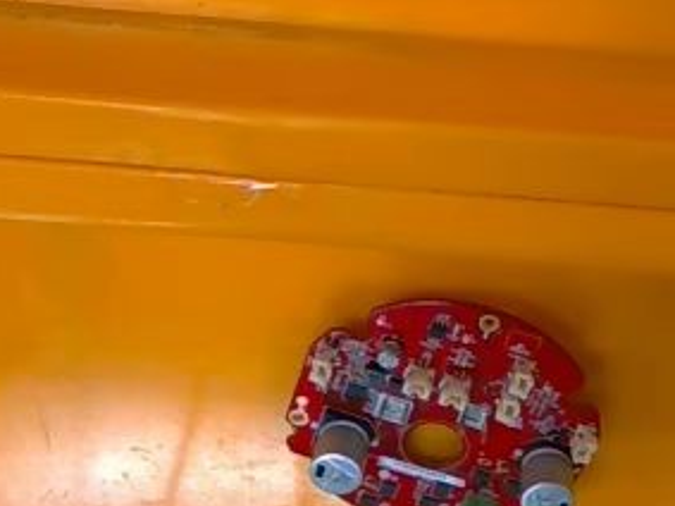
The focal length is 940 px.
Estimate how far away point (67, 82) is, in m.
0.207
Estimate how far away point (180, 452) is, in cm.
29.9
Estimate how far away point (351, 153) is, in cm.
20.2
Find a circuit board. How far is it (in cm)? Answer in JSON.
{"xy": [490, 397], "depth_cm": 27.6}
